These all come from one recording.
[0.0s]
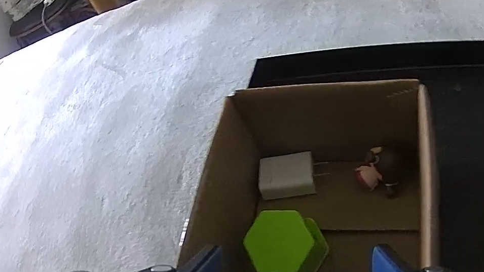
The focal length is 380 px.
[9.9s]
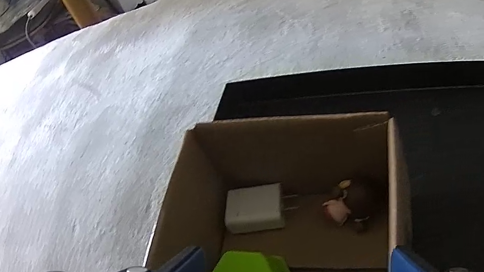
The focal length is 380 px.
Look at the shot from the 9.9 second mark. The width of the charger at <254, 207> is 46 millimeters.
